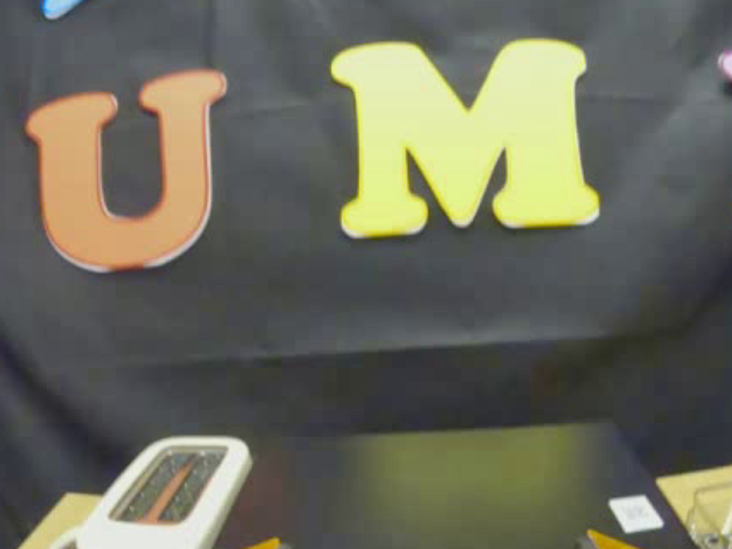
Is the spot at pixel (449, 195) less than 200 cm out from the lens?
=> Yes
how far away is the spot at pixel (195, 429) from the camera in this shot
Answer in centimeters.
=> 75.4 cm
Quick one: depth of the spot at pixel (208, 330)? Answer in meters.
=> 0.752 m
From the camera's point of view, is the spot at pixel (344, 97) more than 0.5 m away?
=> Yes
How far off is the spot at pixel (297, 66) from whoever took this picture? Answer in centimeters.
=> 74.5 cm
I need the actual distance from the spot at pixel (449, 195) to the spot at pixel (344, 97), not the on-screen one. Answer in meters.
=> 0.213 m
